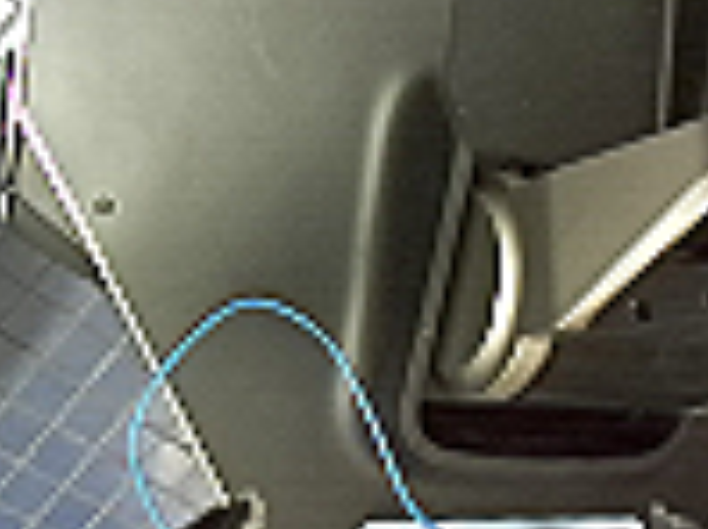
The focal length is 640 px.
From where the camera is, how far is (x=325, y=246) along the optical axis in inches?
14.25

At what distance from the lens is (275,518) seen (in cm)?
37.2

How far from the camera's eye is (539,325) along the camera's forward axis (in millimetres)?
296

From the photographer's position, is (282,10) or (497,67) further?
(497,67)

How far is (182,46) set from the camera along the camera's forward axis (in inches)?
12.97

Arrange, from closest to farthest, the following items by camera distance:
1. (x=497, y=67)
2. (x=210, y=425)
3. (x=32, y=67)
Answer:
(x=32, y=67) < (x=210, y=425) < (x=497, y=67)

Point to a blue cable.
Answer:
(261, 303)

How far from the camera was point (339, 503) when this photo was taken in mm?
385

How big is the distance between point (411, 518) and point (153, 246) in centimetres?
23.1

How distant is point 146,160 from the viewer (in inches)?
12.88

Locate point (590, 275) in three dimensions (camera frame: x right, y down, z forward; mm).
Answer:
(100, 5, 276)

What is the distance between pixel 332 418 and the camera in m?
0.374

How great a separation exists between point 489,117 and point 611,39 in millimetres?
113

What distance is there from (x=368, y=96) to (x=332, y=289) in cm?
11.1

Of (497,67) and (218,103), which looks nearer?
(218,103)

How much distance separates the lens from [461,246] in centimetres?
35.3

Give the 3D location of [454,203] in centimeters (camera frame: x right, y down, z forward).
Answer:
(5.2, -3.2, 33.9)

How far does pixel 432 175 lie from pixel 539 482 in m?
0.226
